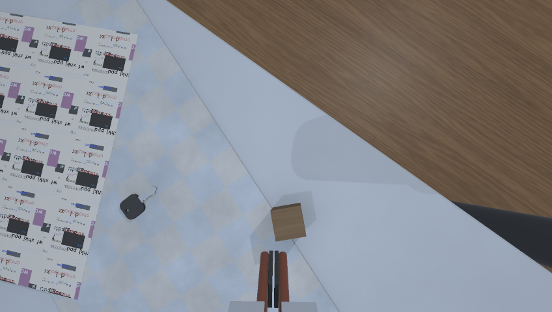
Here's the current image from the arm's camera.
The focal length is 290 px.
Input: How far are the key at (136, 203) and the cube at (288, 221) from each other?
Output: Approx. 16.5 cm
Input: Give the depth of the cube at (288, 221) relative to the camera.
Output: Approx. 26.9 cm
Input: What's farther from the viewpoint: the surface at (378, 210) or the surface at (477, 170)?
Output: The surface at (477, 170)
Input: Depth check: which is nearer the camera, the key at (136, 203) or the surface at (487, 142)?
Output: The key at (136, 203)
